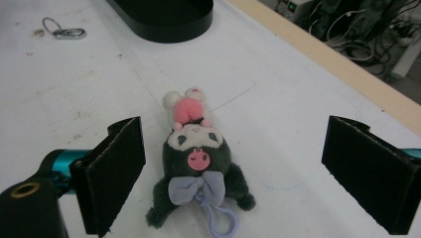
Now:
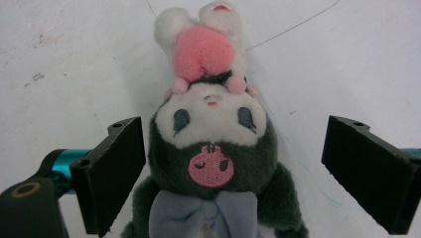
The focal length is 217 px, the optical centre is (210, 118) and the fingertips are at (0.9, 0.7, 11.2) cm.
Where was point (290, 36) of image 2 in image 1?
[231, 103]
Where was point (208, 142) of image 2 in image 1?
[196, 146]
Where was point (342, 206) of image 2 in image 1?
[273, 189]
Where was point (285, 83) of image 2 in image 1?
[232, 127]
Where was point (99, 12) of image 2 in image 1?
[118, 97]
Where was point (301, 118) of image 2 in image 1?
[243, 145]
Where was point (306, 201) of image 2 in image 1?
[253, 189]
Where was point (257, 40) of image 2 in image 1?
[214, 106]
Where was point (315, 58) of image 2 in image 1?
[246, 113]
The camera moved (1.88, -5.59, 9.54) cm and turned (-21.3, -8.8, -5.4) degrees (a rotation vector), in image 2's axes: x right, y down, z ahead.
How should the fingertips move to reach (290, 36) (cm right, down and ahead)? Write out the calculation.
Match in image 1: (231, 103)
Lens distortion: small, but there's too little parallax to triangulate reliably
Estimated depth ~ 15.8 cm
Right of the camera = (x - centre x) * depth / focal length = (290 - 210) * 15.8 / 217 = 5.8 cm
Down from the camera = (y - centre y) * depth / focal length = (36 - 118) * 15.8 / 217 = -6.0 cm
Offset = (right, down, depth) - fingertips = (5.8, -6.0, 15.8) - (0.9, 0.7, 11.2) = (4.9, -6.7, 4.6) cm
If I closed now, would that point be between the fingertips? no
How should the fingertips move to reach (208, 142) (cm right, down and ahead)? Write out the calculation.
Match in image 1: (196, 146)
Lens distortion: small
Without the rotation = (196, 146) rotated by (21.3, 8.8, 5.4) degrees = (231, 64)
Parallax in y = 64 - 142 = -78 px
Pixels from centre = 64 - 118 = -54 px
Depth = (focal length * move down - pixels from centre * move ahead) / parallax = (217 * (-5.59) - (-54) * 9.54) / (-78) = (-1213.03 - (-515.16)) / (-78) = -697.87 / (-78) = 8.9 cm
Right of the camera = (x - centre x) * depth / focal length = (208 - 210) * 8.9 / 217 = -0.1 cm
Down from the camera = (y - centre y) * depth / focal length = (142 - 118) * 8.9 / 217 = 1.0 cm
Offset = (right, down, depth) - fingertips = (-0.1, 1.0, 8.9) - (0.9, 0.7, 11.2) = (-1.0, 0.3, -2.3) cm
If I closed now, would that point be between the fingertips? yes
